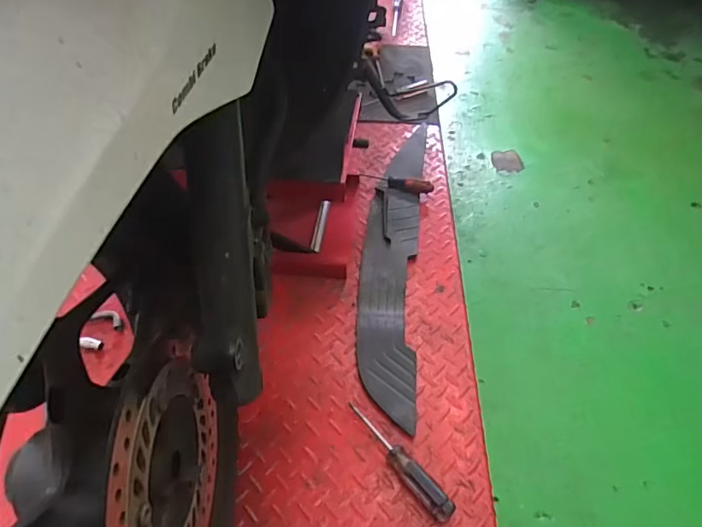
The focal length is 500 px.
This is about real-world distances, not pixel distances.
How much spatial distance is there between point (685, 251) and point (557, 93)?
642mm

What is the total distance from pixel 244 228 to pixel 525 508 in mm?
631

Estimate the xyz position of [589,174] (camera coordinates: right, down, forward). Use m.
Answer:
(0.596, -0.223, 1.216)

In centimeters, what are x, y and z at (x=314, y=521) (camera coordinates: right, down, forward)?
(-4.3, 30.7, 60.7)

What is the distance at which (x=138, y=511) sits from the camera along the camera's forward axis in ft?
1.077

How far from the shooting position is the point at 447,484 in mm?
629

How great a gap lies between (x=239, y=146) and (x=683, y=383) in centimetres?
86.5

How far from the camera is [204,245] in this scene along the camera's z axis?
37.7 cm

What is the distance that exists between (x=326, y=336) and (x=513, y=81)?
1.072 metres

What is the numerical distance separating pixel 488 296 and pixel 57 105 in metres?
0.866

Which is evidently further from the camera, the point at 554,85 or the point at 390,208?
the point at 554,85

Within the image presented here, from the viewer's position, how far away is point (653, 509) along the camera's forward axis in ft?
2.406

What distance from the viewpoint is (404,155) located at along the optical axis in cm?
102.3

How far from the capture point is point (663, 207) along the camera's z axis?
3.813 ft

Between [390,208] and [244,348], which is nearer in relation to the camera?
[244,348]

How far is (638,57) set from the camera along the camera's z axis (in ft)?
5.158

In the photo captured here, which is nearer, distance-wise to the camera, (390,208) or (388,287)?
(388,287)

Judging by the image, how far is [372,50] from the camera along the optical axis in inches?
49.59

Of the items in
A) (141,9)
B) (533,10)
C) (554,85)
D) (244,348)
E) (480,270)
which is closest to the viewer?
(141,9)

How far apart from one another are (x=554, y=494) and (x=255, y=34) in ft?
2.502

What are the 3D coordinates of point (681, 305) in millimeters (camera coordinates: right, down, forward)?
(632, 81, 918)

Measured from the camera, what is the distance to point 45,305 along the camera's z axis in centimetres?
18.5

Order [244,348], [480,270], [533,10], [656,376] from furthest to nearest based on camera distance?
[533,10], [480,270], [656,376], [244,348]
